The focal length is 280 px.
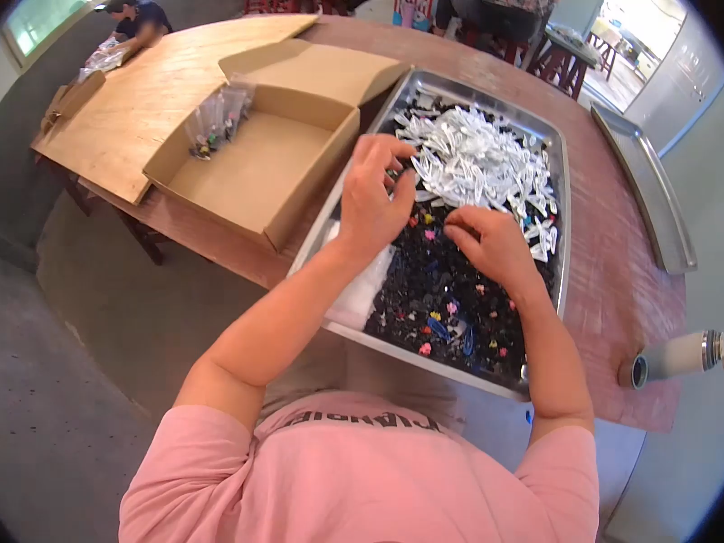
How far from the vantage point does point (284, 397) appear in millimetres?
468

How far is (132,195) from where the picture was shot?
403mm

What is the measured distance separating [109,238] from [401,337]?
75.54 inches

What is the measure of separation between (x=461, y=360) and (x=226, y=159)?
55.1 centimetres

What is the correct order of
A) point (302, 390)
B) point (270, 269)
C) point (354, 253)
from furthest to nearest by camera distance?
point (302, 390) > point (270, 269) > point (354, 253)

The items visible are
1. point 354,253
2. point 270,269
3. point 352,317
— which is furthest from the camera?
point 270,269

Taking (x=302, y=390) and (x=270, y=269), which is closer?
(x=270, y=269)

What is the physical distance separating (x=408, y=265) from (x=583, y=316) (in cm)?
34.9

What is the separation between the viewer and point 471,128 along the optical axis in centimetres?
41.9

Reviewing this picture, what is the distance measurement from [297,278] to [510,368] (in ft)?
1.061

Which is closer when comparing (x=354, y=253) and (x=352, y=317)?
(x=354, y=253)

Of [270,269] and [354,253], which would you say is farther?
[270,269]

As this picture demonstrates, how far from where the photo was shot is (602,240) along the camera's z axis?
1.409 ft

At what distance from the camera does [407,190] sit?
0.285 m

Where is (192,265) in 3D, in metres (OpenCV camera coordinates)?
(-1.206, -0.047, 1.729)

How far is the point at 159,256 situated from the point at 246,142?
0.808m

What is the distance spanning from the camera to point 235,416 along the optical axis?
0.235 m

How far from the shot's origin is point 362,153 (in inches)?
10.46

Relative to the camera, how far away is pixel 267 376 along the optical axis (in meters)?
0.270

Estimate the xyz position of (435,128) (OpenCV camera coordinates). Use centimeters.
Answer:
(13.3, -25.4, 43.9)

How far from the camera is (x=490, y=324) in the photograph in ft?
1.196

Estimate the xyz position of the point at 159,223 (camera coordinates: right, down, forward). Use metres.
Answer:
(-0.384, -0.094, 0.425)

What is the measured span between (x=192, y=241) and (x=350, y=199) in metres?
0.319
